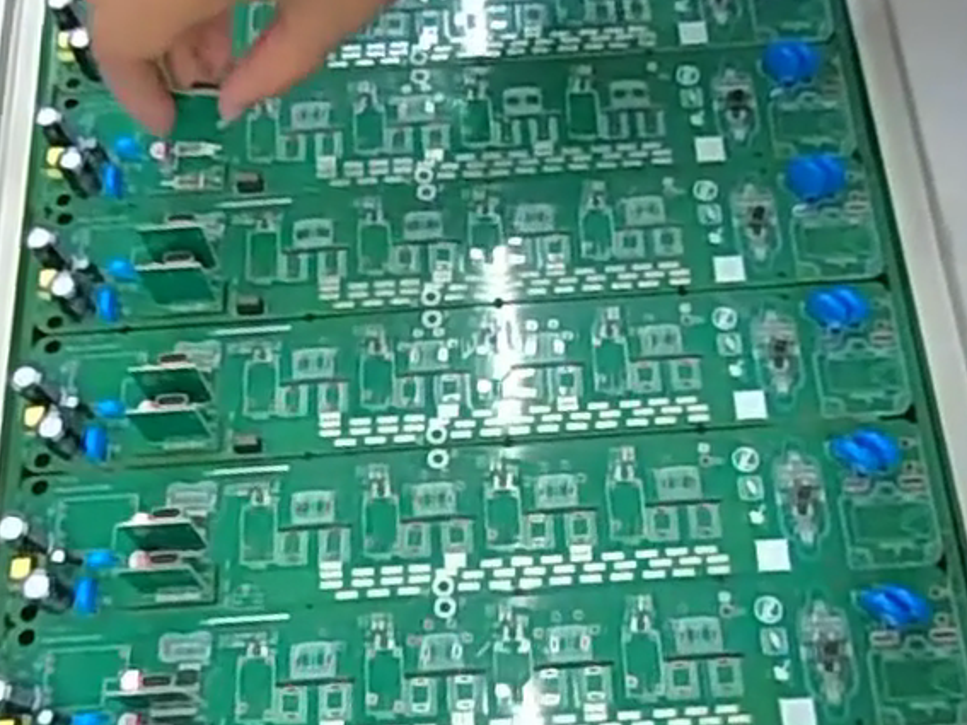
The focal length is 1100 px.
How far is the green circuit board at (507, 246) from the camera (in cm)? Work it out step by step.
Endpoints: (38, 268), (874, 219)
True size ≈ 28.7 cm
Apparent size = √((874 − 38)² + (268 − 219)²) = 837 px
Distance from the camera = focal length × true size / apparent size = 1100 × 28.7 / 837 = 37.7 cm
